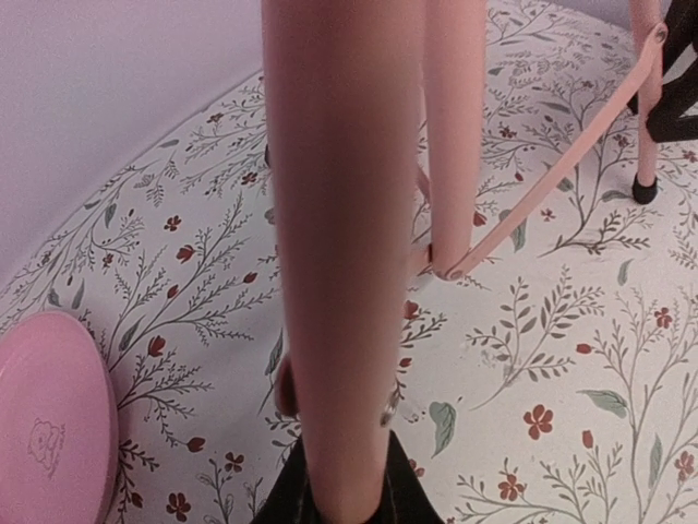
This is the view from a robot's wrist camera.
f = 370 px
<question>Is the black foot cap at pixel <644, 195> positioned less than 10 cm from the arm's fingertips? True or false?</question>
<answer>False</answer>
